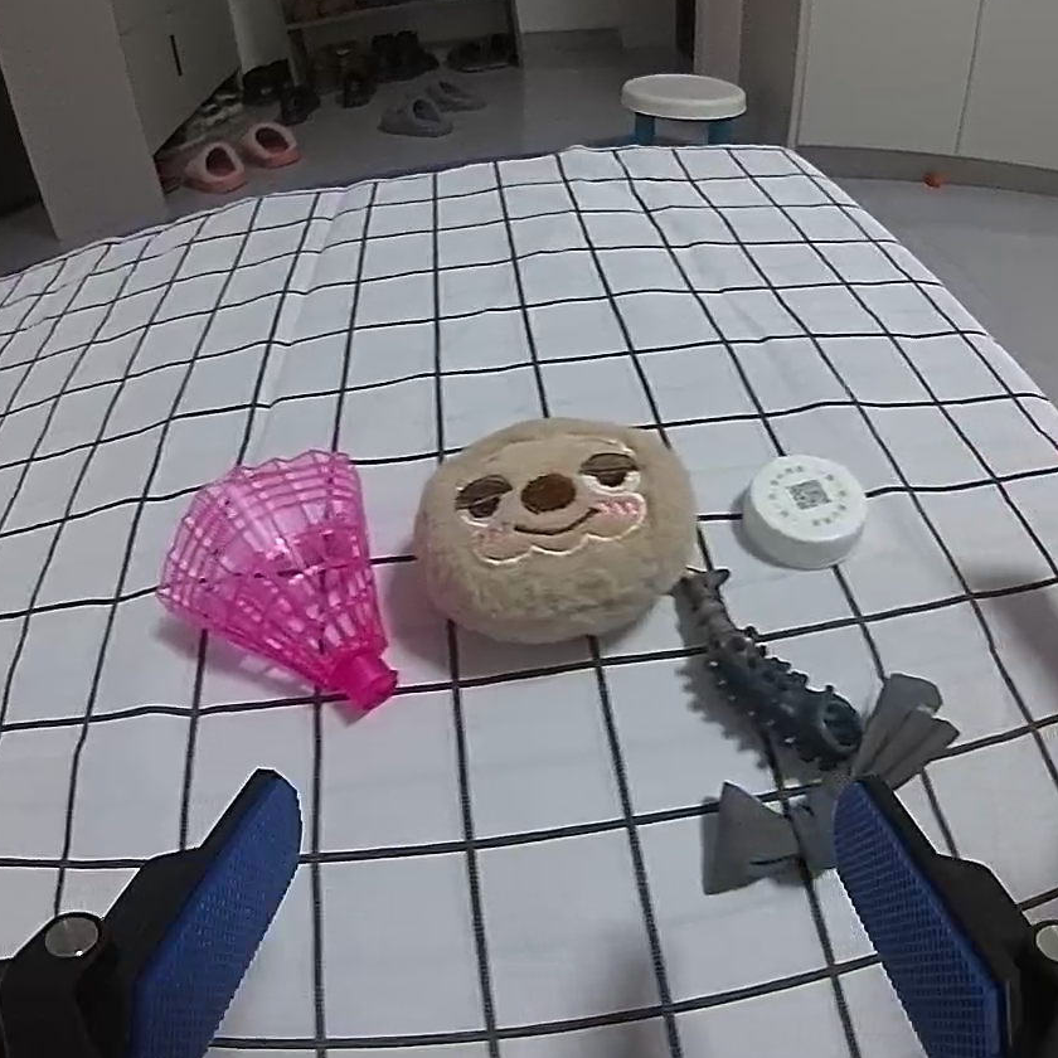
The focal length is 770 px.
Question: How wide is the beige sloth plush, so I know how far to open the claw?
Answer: 7.1 cm

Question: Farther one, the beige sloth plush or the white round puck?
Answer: The white round puck

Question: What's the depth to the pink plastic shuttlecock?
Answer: 19.3 cm

